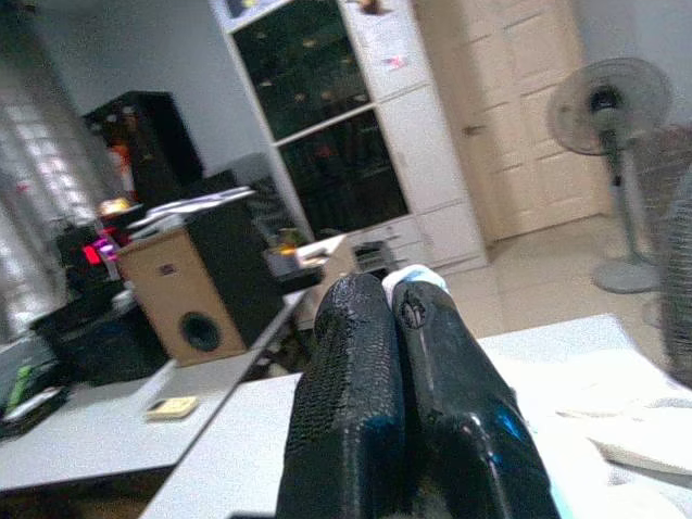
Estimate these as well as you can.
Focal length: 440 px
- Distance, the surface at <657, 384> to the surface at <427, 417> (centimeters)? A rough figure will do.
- Roughly 58 cm in a straight line.
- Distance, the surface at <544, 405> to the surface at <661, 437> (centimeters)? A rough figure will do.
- Roughly 12 cm in a straight line.
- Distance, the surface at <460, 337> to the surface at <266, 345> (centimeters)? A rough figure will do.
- Roughly 106 cm in a straight line.
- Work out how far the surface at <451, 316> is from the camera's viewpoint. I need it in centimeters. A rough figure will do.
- About 8 cm.
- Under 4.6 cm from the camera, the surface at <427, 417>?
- no
